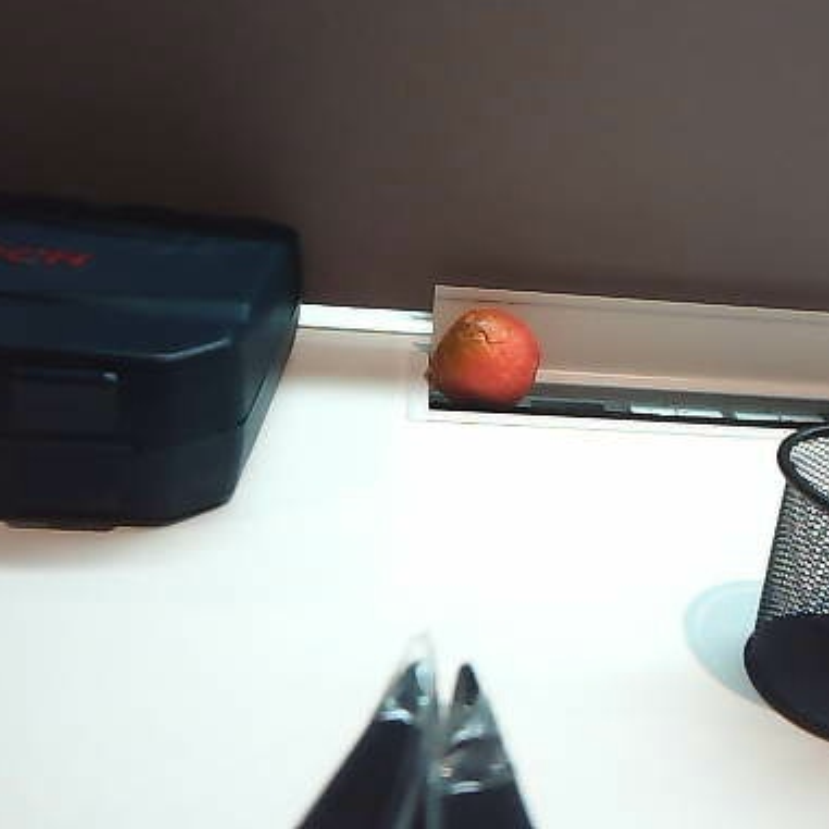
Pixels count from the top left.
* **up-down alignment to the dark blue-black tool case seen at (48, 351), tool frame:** 15.0 cm down
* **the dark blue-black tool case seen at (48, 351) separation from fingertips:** 40.2 cm
